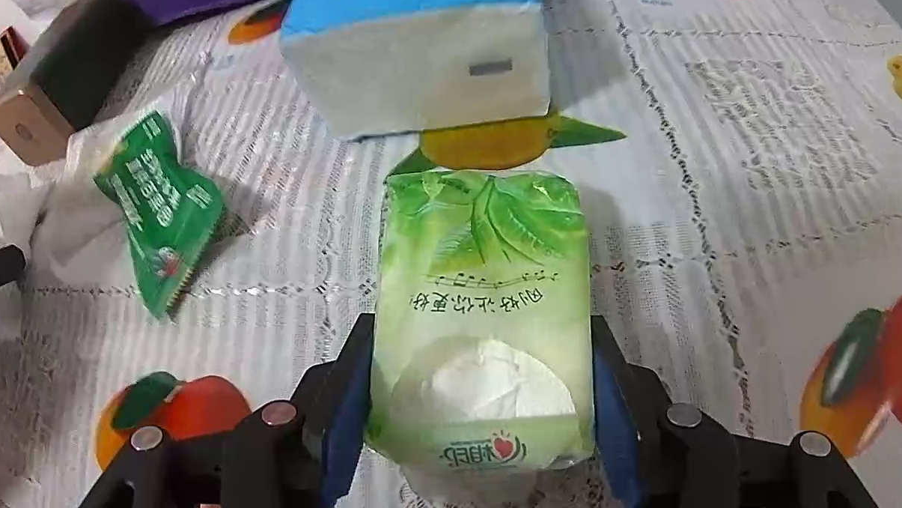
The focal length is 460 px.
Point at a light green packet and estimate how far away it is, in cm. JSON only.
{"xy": [171, 204], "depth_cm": 16.2}
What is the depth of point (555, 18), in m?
0.212
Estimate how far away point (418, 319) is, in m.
0.103
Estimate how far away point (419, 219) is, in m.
0.118
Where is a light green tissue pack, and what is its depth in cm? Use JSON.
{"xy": [482, 349], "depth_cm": 9.9}
